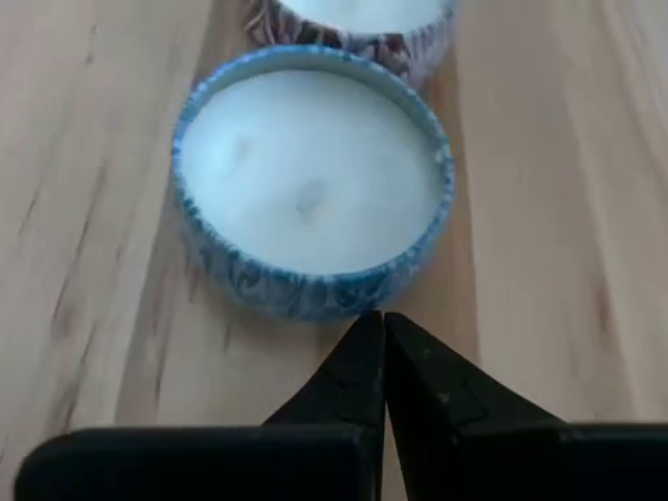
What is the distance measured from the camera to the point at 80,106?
0.456 ft

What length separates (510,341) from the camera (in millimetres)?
129

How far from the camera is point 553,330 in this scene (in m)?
0.132

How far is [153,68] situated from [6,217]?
64 mm

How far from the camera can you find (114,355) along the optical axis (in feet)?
0.365

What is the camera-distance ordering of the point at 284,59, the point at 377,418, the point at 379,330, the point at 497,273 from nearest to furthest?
the point at 377,418, the point at 379,330, the point at 284,59, the point at 497,273

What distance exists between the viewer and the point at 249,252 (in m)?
0.099

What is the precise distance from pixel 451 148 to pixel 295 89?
6.5cm

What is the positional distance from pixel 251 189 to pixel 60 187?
6.1 cm

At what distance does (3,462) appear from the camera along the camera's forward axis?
0.099 metres

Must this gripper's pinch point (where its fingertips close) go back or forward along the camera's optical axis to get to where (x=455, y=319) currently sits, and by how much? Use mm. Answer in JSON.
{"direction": "forward", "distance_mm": 20}

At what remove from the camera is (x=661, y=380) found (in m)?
0.131

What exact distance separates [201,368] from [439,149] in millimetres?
80

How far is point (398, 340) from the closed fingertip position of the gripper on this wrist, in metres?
0.022

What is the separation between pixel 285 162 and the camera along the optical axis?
0.360 ft

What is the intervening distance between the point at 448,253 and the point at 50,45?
143 mm

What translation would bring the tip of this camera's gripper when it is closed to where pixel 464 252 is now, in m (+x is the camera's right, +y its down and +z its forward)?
(0.027, -0.018, 0.030)

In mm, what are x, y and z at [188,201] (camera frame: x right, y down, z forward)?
(-30, -10, 95)

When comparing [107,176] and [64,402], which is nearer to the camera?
[64,402]

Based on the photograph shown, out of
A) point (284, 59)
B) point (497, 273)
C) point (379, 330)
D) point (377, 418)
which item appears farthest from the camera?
point (497, 273)

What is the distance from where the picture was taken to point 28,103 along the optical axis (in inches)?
5.37

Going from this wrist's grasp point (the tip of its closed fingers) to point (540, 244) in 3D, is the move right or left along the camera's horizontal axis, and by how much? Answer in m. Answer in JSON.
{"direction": "right", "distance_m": 0.054}

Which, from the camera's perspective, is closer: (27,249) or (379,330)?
(379,330)

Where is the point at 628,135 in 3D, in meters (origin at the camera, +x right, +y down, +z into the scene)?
(0.115, -0.045, 0.172)

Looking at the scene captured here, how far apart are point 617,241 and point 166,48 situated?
0.546 ft

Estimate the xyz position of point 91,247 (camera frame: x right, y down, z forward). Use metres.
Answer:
(-0.064, -0.001, 0.121)
